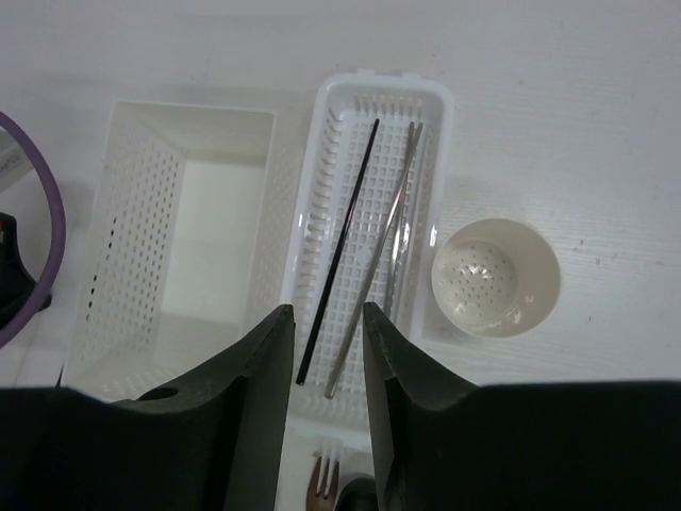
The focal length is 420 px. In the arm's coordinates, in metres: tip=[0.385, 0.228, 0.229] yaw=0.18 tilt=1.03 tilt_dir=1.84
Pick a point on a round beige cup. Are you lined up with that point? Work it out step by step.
Round beige cup: at (494, 279)
Where the gripper would land, going straight down: (376, 317)
Gap right in the image ≈ 0.093 m
Gap up in the image ≈ 0.028 m
Image right, in the arm's axes = (cos(yaw), sin(yaw)) = (cos(0.18), sin(0.18)) = (0.984, 0.179)
Image up, in the arm's axes = (-sin(yaw), cos(yaw)) = (-0.179, 0.984)
Move = gap right · image right + gap up · image up = 0.093 · (0.984, 0.179) + 0.028 · (-0.179, 0.984) = (0.086, 0.044) m
New position = tip + move = (0.385, 0.228) + (0.086, 0.044) = (0.471, 0.272) m
Distance to move = √(0.086² + 0.044²) = 0.097 m
Lined up (within 0.02 m)? 0.097 ≥ 0.02, so no
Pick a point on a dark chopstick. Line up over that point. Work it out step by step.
Dark chopstick: at (342, 243)
Where the gripper would land, going straight down: (376, 317)
Gap right in the image ≈ -0.026 m
Gap up in the image ≈ 0.061 m
Image right, in the arm's axes = (cos(yaw), sin(yaw)) = (cos(0.18), sin(0.18)) = (0.984, 0.179)
Image up, in the arm's axes = (-sin(yaw), cos(yaw)) = (-0.179, 0.984)
Move = gap right · image right + gap up · image up = -0.026 · (0.984, 0.179) + 0.061 · (-0.179, 0.984) = (-0.037, 0.055) m
New position = tip + move = (0.385, 0.228) + (-0.037, 0.055) = (0.348, 0.283) m
Distance to move = √((-0.037)² + 0.055²) = 0.066 m
Lined up already (within 0.02 m)? 0.066 ≥ 0.02, so no
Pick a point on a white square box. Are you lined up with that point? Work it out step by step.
White square box: at (182, 245)
Where the gripper would land, going straight down: (376, 317)
Gap right in the image ≈ -0.170 m
Gap up in the image ≈ 0.065 m
Image right, in the arm's axes = (cos(yaw), sin(yaw)) = (cos(0.18), sin(0.18)) = (0.984, 0.179)
Image up, in the arm's axes = (-sin(yaw), cos(yaw)) = (-0.179, 0.984)
Move = gap right · image right + gap up · image up = -0.170 · (0.984, 0.179) + 0.065 · (-0.179, 0.984) = (-0.179, 0.034) m
New position = tip + move = (0.385, 0.228) + (-0.179, 0.034) = (0.206, 0.262) m
Distance to move = √((-0.179)² + 0.034²) = 0.182 m
Lined up (within 0.02 m)? 0.182 ≥ 0.02, so no
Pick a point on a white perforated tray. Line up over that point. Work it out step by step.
White perforated tray: at (437, 106)
Where the gripper would land, going straight down: (376, 317)
Gap right in the image ≈ 0.054 m
Gap up in the image ≈ 0.157 m
Image right, in the arm's axes = (cos(yaw), sin(yaw)) = (cos(0.18), sin(0.18)) = (0.984, 0.179)
Image up, in the arm's axes = (-sin(yaw), cos(yaw)) = (-0.179, 0.984)
Move = gap right · image right + gap up · image up = 0.054 · (0.984, 0.179) + 0.157 · (-0.179, 0.984) = (0.025, 0.164) m
New position = tip + move = (0.385, 0.228) + (0.025, 0.164) = (0.410, 0.392) m
Distance to move = √(0.025² + 0.164²) = 0.166 m
Lined up already (within 0.02 m)? 0.166 ≥ 0.02, so no
